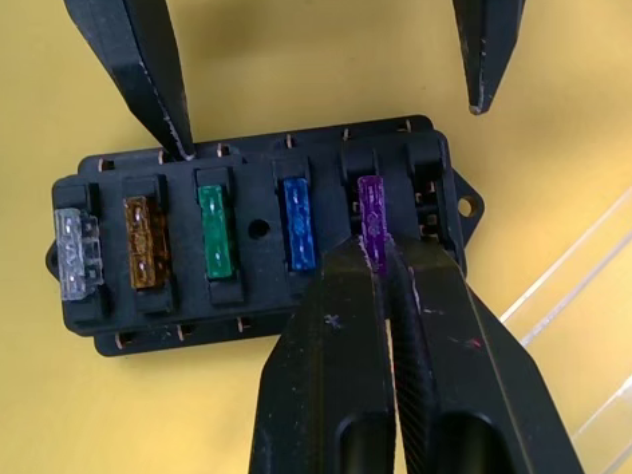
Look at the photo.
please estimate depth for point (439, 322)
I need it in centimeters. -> About 6.8 centimeters
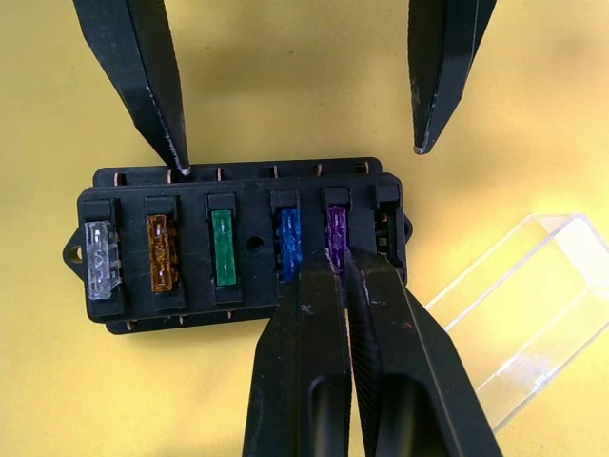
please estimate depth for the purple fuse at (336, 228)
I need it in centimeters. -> About 10.5 centimeters
